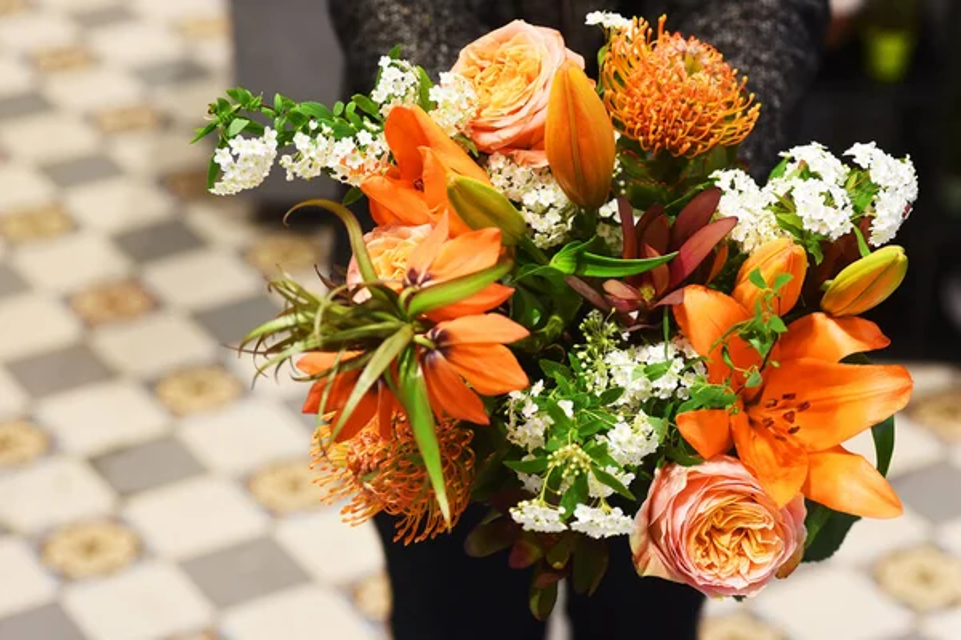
Depth estimate for the orange pincushion protea seen at column 394, row 476, please. -> It's 116 cm away.
For this image, determine the depth of the green leaf seen at column 423, row 423. -> Estimated at 108 cm.
Distance of the orange lily seen at column 796, row 402 relative to the bouquet of flowers seen at column 588, row 311? -> About 13 cm.
Give the depth of the point at column 644, row 84 relative to the camera. -> I'd estimate 118 cm.
the depth at the orange petal seen at column 830, row 399? -> The orange petal seen at column 830, row 399 sits about 115 cm away.
What's the length of the vector from the orange petal seen at column 830, row 399 to the green leaf seen at column 423, row 423? -> It comes to 21 cm.
I'm wondering how far the orange pincushion protea seen at column 394, row 476 is from the point at column 431, row 362. -> It's about 10 cm.
